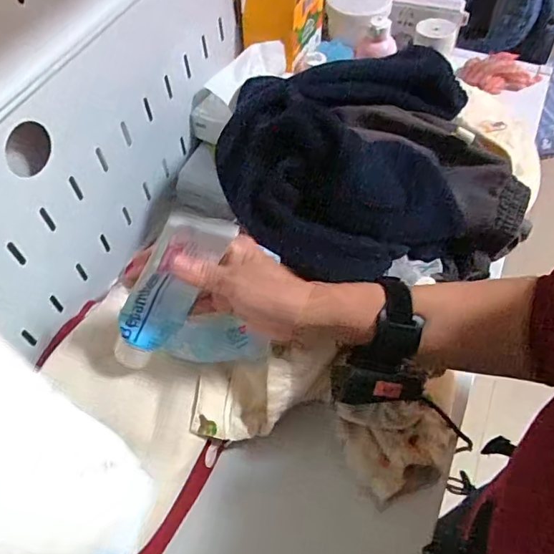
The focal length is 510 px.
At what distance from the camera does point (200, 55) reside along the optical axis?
0.586 metres

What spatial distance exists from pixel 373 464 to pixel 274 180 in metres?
0.263

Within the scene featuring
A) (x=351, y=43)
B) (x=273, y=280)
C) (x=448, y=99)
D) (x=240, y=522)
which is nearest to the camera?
(x=273, y=280)

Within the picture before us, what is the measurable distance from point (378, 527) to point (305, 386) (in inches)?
7.35

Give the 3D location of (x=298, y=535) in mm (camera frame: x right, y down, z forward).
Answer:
(22, 259, 513)

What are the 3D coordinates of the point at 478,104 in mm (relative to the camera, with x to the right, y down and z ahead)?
(257, -219, 631)

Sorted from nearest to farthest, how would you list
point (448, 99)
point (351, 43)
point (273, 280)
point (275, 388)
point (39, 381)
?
point (39, 381)
point (273, 280)
point (275, 388)
point (448, 99)
point (351, 43)

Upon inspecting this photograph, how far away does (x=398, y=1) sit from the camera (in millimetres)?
729

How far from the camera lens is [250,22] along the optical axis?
61.8 cm

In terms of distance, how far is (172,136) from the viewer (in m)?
0.589

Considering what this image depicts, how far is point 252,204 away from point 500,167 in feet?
0.873

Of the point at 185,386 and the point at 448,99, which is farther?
the point at 448,99

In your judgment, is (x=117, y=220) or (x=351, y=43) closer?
(x=117, y=220)

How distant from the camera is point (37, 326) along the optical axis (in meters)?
0.492

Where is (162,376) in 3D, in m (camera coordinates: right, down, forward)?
(-0.103, 0.090, 0.466)

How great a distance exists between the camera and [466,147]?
1.676 feet

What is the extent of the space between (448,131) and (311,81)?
149 mm

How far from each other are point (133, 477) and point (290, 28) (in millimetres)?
521

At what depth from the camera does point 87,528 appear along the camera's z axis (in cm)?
31.1

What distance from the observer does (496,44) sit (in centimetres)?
95.3

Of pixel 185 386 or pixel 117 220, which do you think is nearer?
pixel 185 386

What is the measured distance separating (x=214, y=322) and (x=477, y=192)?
29.2cm

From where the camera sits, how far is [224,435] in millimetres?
454
